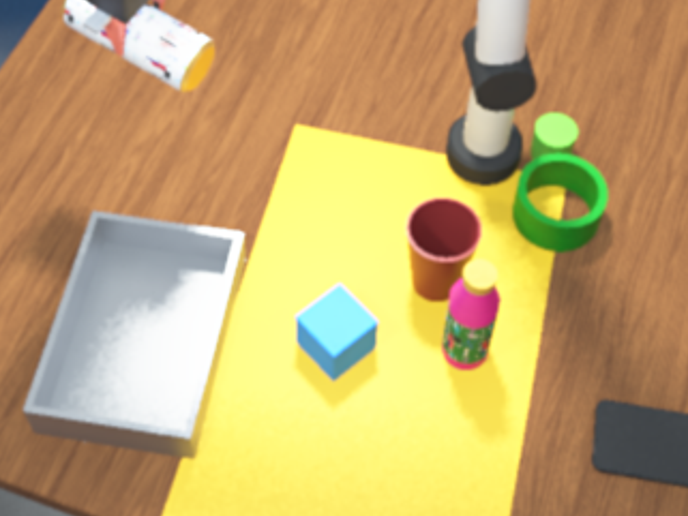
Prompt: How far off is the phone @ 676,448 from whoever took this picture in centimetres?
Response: 112.5

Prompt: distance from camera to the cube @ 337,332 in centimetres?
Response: 112.9

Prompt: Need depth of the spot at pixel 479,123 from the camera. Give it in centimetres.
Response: 122.5

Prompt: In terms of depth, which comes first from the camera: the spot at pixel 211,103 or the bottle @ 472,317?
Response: bottle @ 472,317

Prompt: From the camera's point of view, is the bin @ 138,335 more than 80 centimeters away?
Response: Yes

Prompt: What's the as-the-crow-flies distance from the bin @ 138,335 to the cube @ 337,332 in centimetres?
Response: 20.6

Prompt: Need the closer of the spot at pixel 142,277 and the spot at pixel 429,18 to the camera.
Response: spot at pixel 142,277

